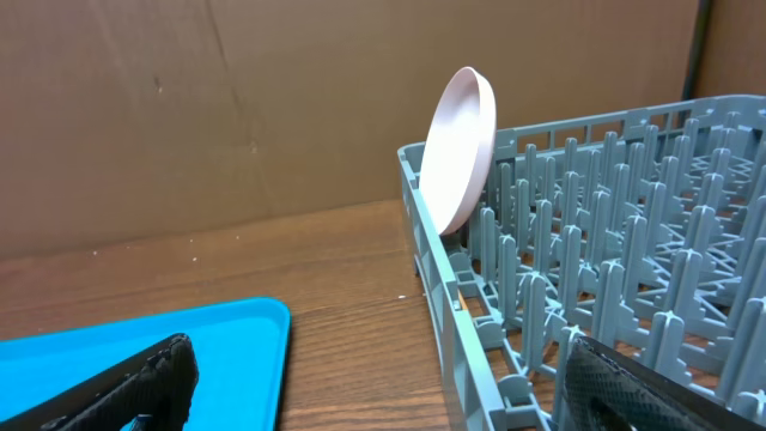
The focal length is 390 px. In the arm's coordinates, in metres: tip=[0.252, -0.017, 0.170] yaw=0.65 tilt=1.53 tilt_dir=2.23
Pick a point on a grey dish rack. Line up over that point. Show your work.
Grey dish rack: pixel (613, 234)
Going straight down, the gripper lands: below the picture
Error right in the picture ≈ 0.223 m
Error up in the picture ≈ 0.287 m
Picture right, in the arm's axes = (cos(yaw), sin(yaw)) = (cos(0.65), sin(0.65)) = (0.796, 0.605)
Picture up, in the arm's axes = (-sin(yaw), cos(yaw)) = (-0.605, 0.796)
Move = error right × picture right + error up × picture up = 0.223 × (0.796, 0.605) + 0.287 × (-0.605, 0.796) = (0.004, 0.363) m
Goal = tip + move = (0.252, -0.017) + (0.004, 0.363) = (0.256, 0.346) m
Distance to move = √(0.004² + 0.363²) = 0.363 m
Lined up already (within 0.02 m)? 0.363 ≥ 0.02, so no
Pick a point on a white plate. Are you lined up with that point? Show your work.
White plate: pixel (461, 133)
Going straight down, the gripper lands: below the picture
Error right in the picture ≈ 0.085 m
Error up in the picture ≈ 0.379 m
Picture right, in the arm's axes = (cos(yaw), sin(yaw)) = (cos(0.65), sin(0.65)) = (0.796, 0.605)
Picture up, in the arm's axes = (-sin(yaw), cos(yaw)) = (-0.605, 0.796)
Move = error right × picture right + error up × picture up = 0.085 × (0.796, 0.605) + 0.379 × (-0.605, 0.796) = (-0.162, 0.353) m
Goal = tip + move = (0.252, -0.017) + (-0.162, 0.353) = (0.090, 0.336) m
Distance to move = √((-0.162)² + 0.353²) = 0.388 m
Lined up (within 0.02 m)? 0.388 ≥ 0.02, so no
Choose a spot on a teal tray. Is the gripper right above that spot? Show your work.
Teal tray: pixel (237, 331)
Going straight down, the gripper lands: below the picture
Error right in the picture ≈ -0.175 m
Error up in the picture ≈ 0.228 m
Picture right, in the arm's axes = (cos(yaw), sin(yaw)) = (cos(0.65), sin(0.65)) = (0.796, 0.605)
Picture up, in the arm's axes = (-sin(yaw), cos(yaw)) = (-0.605, 0.796)
Move = error right × picture right + error up × picture up = -0.175 × (0.796, 0.605) + 0.228 × (-0.605, 0.796) = (-0.277, 0.076) m
Goal = tip + move = (0.252, -0.017) + (-0.277, 0.076) = (-0.025, 0.059) m
Distance to move = √((-0.277)² + 0.076²) = 0.287 m
Lined up (within 0.02 m)? 0.287 ≥ 0.02, so no
